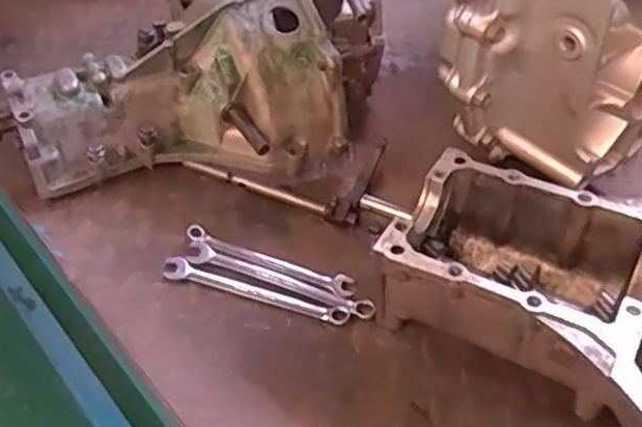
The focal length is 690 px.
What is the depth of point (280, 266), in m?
0.606
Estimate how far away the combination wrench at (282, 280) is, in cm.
59.3
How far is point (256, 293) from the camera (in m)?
0.582
